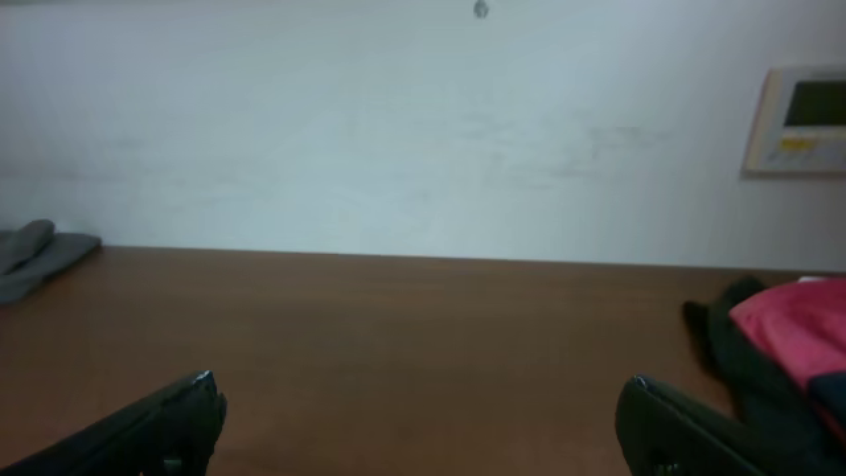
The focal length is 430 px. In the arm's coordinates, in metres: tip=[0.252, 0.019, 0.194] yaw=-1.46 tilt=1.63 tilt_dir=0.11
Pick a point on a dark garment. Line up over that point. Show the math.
Dark garment: pixel (773, 409)
Spot straight below the gripper: below the picture
Gap right in the picture: about 0.275 m
Gap up in the picture: about 0.191 m
Picture right, in the arm's axes = (cos(yaw), sin(yaw)) = (cos(-1.46), sin(-1.46)) = (0.111, -0.994)
Picture up, in the arm's axes = (-sin(yaw), cos(yaw)) = (0.994, 0.111)
Move = gap right * picture right + gap up * picture up = 0.275 * (0.111, -0.994) + 0.191 * (0.994, 0.111) = (0.220, -0.252) m
Goal = tip + move = (0.252, 0.019) + (0.220, -0.252) = (0.472, -0.233) m
Length of the move = sqrt(0.220^2 + (-0.252)^2) = 0.335 m
Lined up before the move (within 0.02 m)? 0.335 >= 0.02, so no
